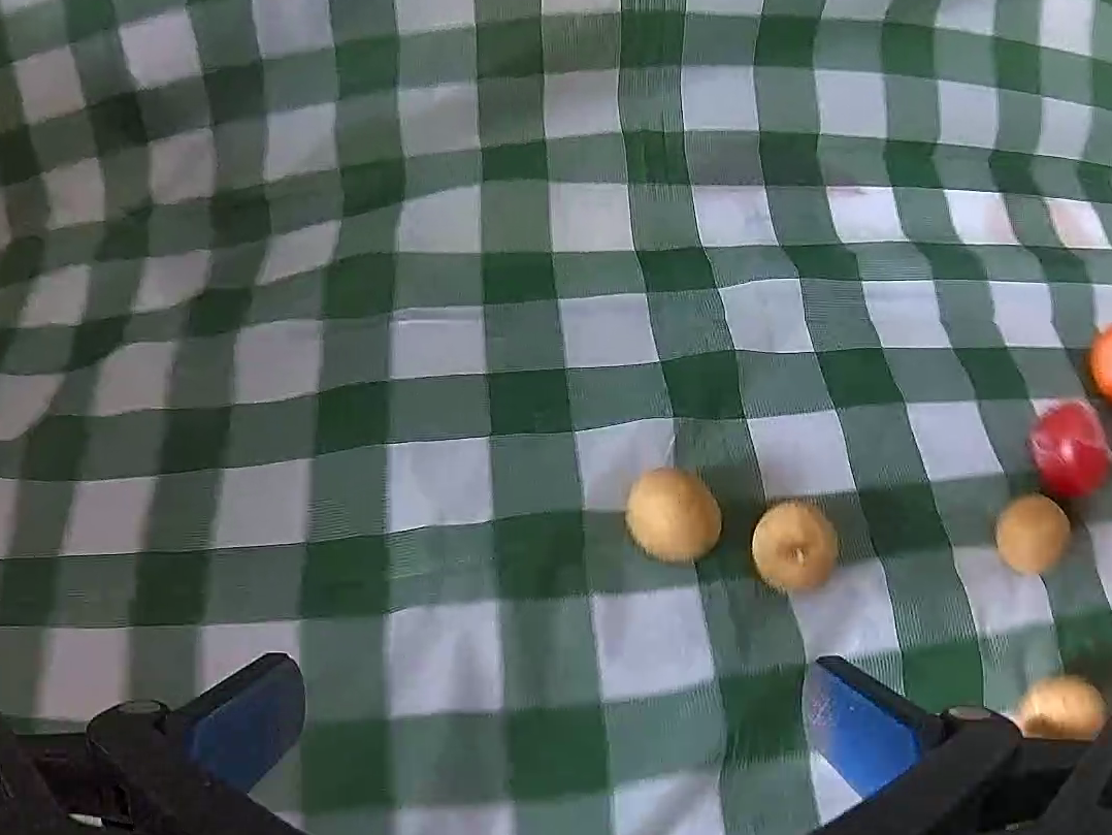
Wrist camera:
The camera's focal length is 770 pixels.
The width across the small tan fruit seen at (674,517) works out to 1.1 inches.
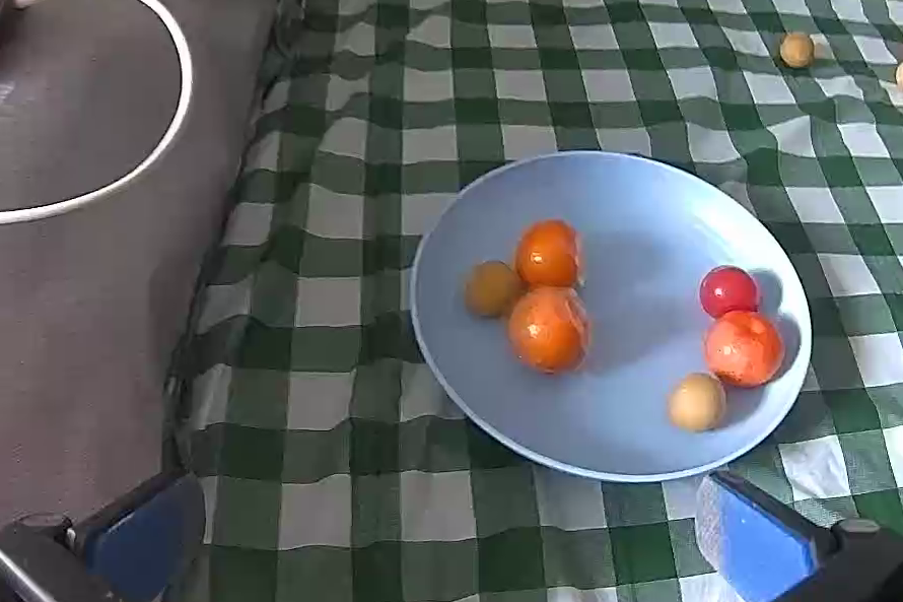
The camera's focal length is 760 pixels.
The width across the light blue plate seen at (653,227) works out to 7.5 inches.
